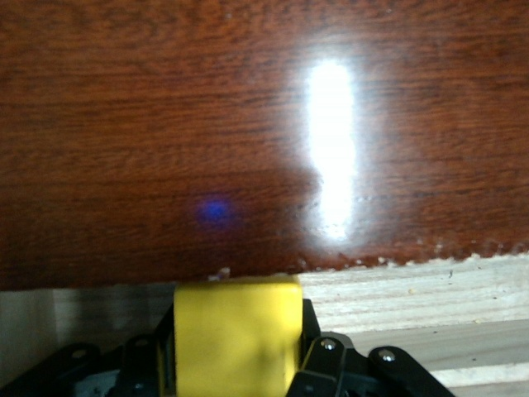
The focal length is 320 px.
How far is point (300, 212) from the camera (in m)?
0.085
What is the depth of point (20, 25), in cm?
7.7
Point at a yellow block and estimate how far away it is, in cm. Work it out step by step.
Location: (237, 327)
Edges: (175, 337), (299, 337)
Span in the image = 299 - 175 = 124 px
True span ~ 4.9 cm
Depth = focal length * true span / span in the image = 320 * 4.9 / 124 = 12.6 cm
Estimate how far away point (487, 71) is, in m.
0.088
